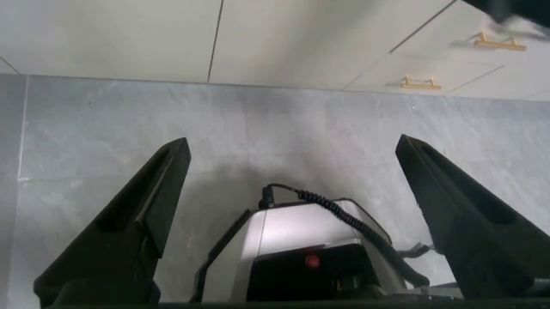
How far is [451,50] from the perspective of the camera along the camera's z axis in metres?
0.669

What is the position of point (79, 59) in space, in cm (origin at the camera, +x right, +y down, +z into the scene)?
(-38.7, -19.8, 55.6)

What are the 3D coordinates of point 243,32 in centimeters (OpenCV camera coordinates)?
(-5.4, -23.9, 52.9)

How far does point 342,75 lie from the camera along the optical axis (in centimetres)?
74.1

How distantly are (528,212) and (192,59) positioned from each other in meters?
1.356

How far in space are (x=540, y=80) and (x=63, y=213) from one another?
1.434 meters

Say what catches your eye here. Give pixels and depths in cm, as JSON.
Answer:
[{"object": "grey floor", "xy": [86, 129], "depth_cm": 70.5}]

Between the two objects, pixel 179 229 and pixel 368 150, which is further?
pixel 368 150

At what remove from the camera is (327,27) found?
0.536m

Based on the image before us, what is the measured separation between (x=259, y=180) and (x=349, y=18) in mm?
479

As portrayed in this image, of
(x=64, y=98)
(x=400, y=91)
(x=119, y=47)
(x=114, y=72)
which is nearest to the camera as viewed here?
(x=119, y=47)

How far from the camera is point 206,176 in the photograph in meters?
0.775

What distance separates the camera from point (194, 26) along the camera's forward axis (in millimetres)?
496

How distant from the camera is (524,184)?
1.106 m

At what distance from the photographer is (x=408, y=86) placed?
31.44 inches

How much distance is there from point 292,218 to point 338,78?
40.9 cm

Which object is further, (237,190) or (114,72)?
(237,190)

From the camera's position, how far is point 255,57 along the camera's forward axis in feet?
2.027
